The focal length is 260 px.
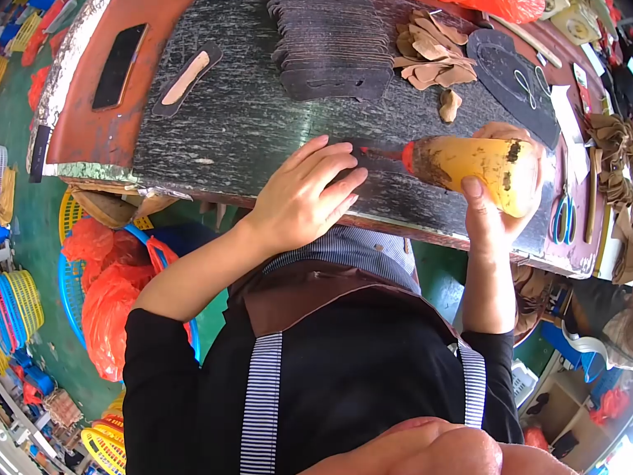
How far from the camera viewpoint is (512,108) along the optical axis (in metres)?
0.269

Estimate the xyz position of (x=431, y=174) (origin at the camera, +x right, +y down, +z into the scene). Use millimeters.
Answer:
(89, -49, 178)

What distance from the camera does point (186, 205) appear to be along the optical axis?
1060mm

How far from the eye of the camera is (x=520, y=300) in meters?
0.791

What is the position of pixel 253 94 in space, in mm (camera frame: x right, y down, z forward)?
(-75, -172, 264)

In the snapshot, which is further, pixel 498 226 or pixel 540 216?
pixel 540 216

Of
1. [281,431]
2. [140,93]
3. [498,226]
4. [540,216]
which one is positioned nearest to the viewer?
[281,431]

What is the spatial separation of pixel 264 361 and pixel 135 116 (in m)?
0.365

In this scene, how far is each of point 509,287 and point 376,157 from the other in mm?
232

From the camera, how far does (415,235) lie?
33.4 cm

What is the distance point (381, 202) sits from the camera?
0.292m

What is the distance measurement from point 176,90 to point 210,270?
0.237 metres

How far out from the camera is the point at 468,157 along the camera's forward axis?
138 mm

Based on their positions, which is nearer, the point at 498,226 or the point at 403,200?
the point at 498,226

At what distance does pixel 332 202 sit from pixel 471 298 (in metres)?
0.219

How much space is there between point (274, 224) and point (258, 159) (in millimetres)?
84

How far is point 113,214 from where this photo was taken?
1.167 feet

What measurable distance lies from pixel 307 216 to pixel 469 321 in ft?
0.902

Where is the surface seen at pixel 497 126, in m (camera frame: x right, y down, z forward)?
(0.134, -0.084, 0.141)

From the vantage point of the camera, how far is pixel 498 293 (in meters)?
0.235

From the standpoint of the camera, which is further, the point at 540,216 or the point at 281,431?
the point at 540,216

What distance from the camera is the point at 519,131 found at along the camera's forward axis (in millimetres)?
130

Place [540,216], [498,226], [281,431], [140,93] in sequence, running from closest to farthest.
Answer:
[281,431] < [498,226] < [140,93] < [540,216]
